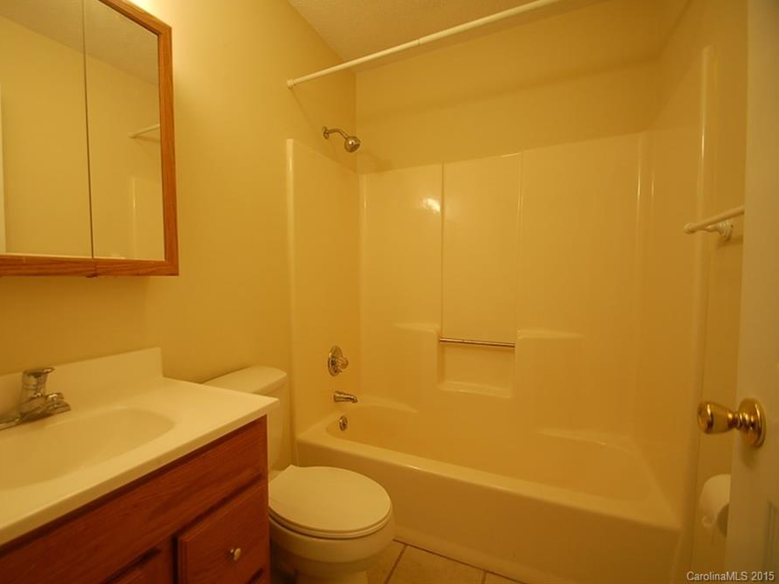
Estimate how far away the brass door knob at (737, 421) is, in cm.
53.0
